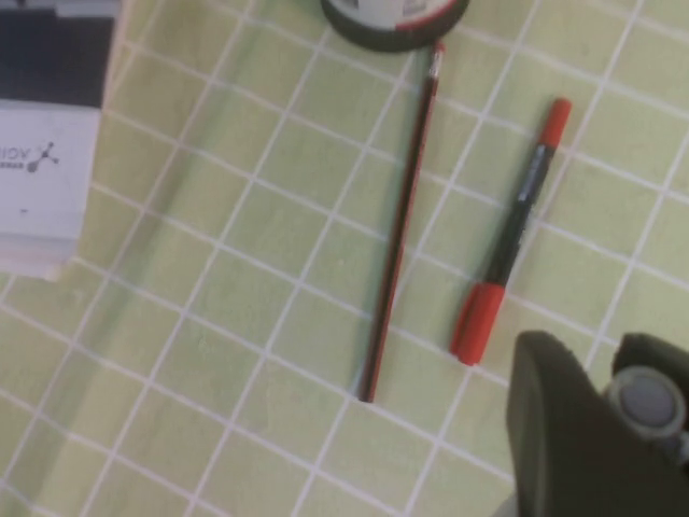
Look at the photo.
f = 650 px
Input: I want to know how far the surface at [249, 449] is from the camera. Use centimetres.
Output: 32.8 cm from the camera.
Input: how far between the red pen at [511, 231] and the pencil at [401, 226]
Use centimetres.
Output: approx 5.5 cm
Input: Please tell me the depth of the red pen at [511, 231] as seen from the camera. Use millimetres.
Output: It's about 323 mm away.
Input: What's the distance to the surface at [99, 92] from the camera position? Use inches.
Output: Around 13.3 in.
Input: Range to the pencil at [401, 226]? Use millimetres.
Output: The pencil at [401, 226] sits about 333 mm away.
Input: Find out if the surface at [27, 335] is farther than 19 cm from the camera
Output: Yes.
